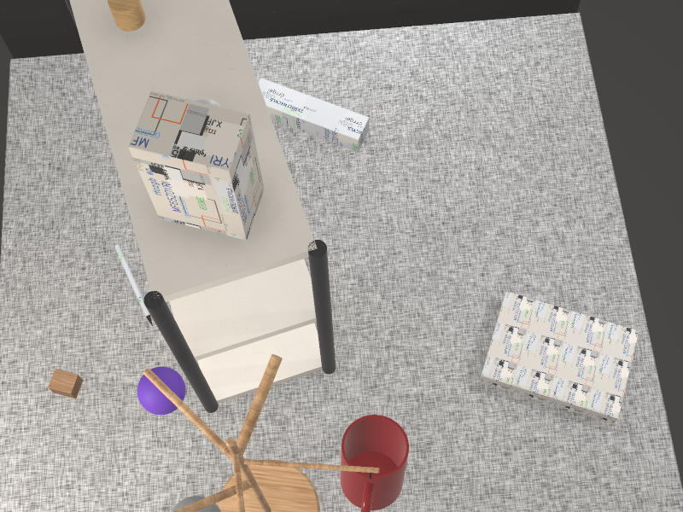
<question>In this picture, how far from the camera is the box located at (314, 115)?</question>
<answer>approximately 1.58m</answer>
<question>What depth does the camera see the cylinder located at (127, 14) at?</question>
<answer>approximately 1.14m</answer>
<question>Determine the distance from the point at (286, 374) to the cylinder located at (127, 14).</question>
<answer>approximately 0.56m</answer>
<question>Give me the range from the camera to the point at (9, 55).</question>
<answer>approximately 2.45m</answer>
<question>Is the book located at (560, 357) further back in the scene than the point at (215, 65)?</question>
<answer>yes</answer>
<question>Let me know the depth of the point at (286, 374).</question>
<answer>approximately 1.44m</answer>
